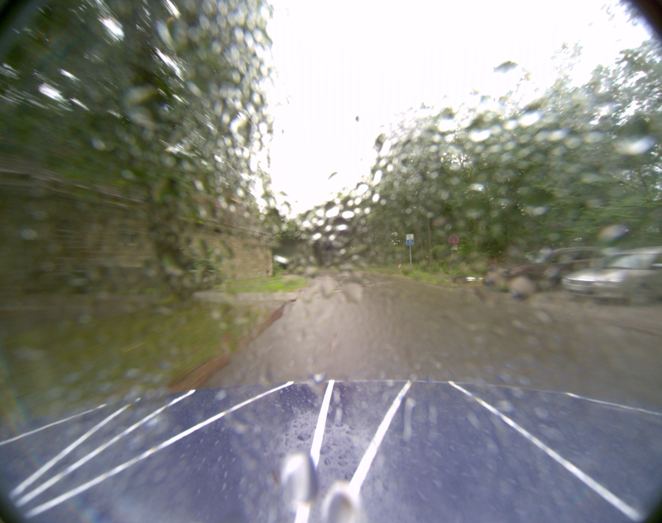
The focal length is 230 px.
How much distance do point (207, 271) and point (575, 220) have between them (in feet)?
85.7

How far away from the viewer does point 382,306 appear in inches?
336

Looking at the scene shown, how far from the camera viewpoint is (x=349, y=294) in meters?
12.1

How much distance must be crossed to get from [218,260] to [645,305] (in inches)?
737

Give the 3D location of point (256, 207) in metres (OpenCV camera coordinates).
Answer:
(-3.20, -2.37, 9.76)

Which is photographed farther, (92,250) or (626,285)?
(92,250)

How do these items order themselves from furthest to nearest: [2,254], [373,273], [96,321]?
[373,273]
[2,254]
[96,321]

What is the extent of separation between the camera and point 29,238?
8427 mm

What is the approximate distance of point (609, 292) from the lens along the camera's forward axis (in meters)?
6.43

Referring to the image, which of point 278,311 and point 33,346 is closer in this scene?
point 33,346

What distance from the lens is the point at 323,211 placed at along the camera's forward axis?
4237 centimetres

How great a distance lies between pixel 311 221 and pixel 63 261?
3392 centimetres

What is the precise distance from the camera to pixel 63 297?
8879 mm

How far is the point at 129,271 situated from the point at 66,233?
251 centimetres

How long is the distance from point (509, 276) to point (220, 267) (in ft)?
59.9

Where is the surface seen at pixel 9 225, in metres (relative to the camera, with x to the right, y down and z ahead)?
(-11.33, -1.34, 8.17)

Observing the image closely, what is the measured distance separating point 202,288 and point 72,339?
8567 millimetres

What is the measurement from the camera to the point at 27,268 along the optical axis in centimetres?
839

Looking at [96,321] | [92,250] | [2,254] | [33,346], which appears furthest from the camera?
[92,250]

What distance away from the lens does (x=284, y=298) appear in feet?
37.9

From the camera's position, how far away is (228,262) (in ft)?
54.1

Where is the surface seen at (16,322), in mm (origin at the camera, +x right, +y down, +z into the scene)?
(-7821, 1454, 5757)

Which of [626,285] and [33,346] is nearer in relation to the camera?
[33,346]
